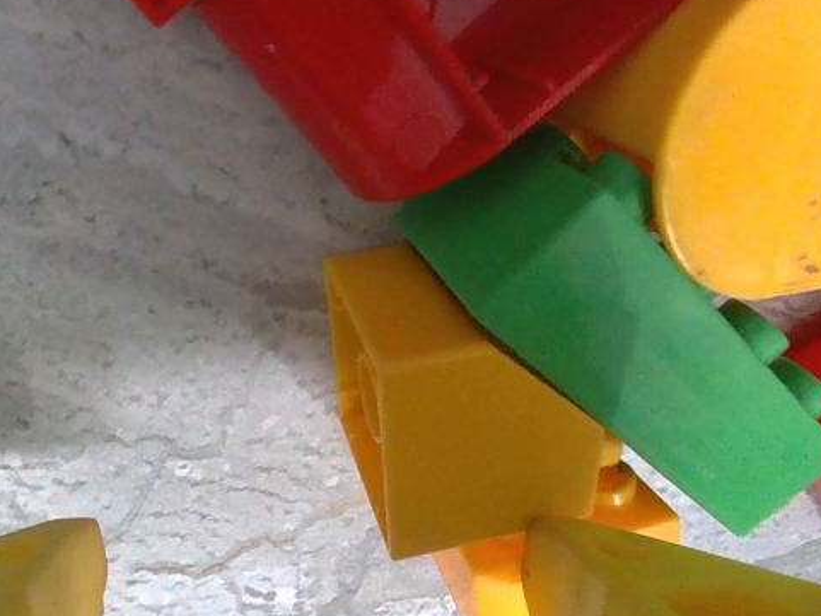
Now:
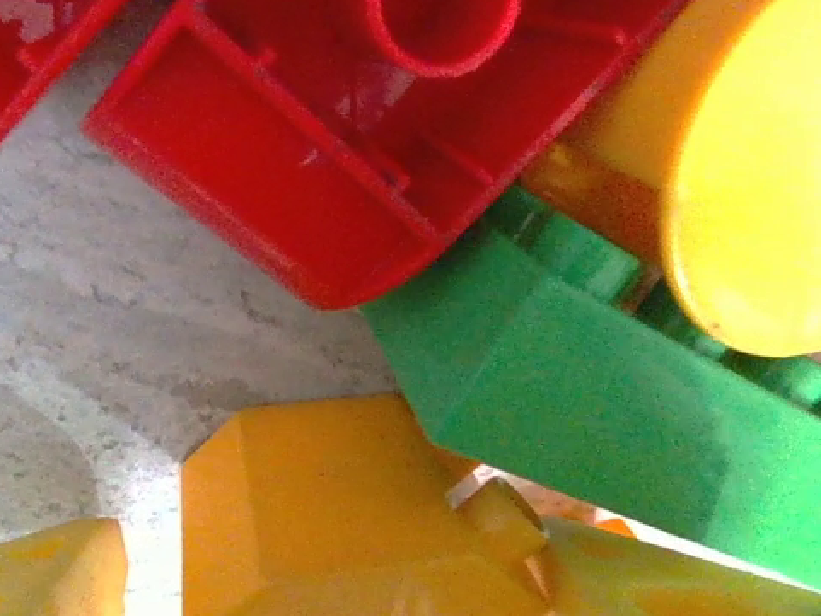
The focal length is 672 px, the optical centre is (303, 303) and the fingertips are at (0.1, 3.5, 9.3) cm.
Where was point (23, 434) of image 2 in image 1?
[115, 324]
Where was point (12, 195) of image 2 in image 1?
[130, 95]
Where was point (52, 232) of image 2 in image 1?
[160, 132]
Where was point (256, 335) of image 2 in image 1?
[332, 239]
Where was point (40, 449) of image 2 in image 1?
[128, 340]
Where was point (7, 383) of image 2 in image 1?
[107, 273]
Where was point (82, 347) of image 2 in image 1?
[177, 242]
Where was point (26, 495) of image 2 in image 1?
[112, 384]
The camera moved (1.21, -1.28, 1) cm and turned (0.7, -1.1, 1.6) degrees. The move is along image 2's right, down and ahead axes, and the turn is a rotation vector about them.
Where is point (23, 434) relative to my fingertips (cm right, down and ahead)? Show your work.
Match in image 1: (115, 324)
Lens distortion: small
Corrected for the turn = (115, 324) rotated by (-0.7, 1.1, -1.6) degrees = (130, 337)
Disparity in x = 130 - 23 = 107 px
Pixels from centre = 130 - 303 = -173 px
Depth = (focal length × move right - pixels from centre × move ahead) / disparity = (672 × 1.21 - (-173) × 1) / 107 = (813.12 - (-173)) / 107 = 986.12 / 107 = 9.2 cm
Right of the camera = (x - centre x) × depth / focal length = (23 - 303) × 9.2 / 672 = -3.8 cm
Down from the camera = (y - centre y) × depth / focal length = (434 - 303) × 9.2 / 672 = 1.8 cm
Offset = (right, down, depth) - fingertips = (-3.8, 1.8, 9.2) - (0.1, 3.5, 9.3) = (-3.9, -1.7, -0.1) cm
Between the fingers? maybe
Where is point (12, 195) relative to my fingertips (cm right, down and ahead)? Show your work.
Match in image 1: (130, 95)
Lens distortion: small
Corrected for the turn = (130, 95) rotated by (-0.7, 1.1, -1.6) degrees = (139, 110)
Disparity in x = 139 - 12 = 127 px
Pixels from centre = 139 - 303 = -164 px
Depth = (focal length × move right - pixels from centre × move ahead) / disparity = (672 × 1.21 - (-164) × 1) / 127 = (813.12 - (-164)) / 127 = 977.12 / 127 = 7.7 cm
Right of the camera = (x - centre x) × depth / focal length = (12 - 303) × 7.7 / 672 = -3.3 cm
Down from the camera = (y - centre y) × depth / focal length = (195 - 303) × 7.7 / 672 = -1.2 cm
Offset = (right, down, depth) - fingertips = (-3.3, -1.2, 7.7) - (0.1, 3.5, 9.3) = (-3.4, -4.7, -1.6) cm
Between the fingers? no
